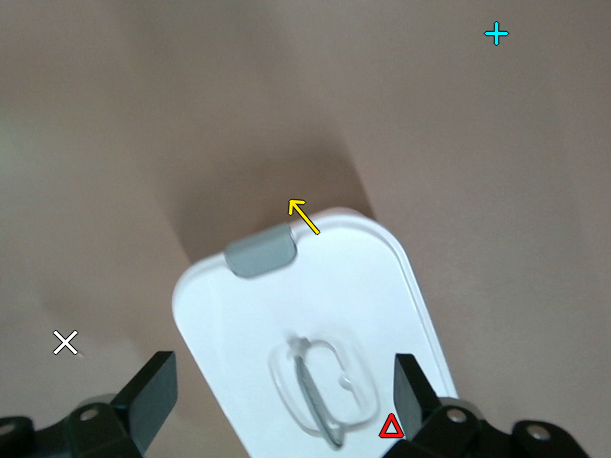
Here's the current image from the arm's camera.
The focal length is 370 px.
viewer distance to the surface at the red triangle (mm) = 381
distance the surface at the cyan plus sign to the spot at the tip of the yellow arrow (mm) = 297
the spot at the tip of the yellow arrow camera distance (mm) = 477
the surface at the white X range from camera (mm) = 581
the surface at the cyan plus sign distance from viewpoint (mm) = 397
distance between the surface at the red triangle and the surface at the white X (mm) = 514
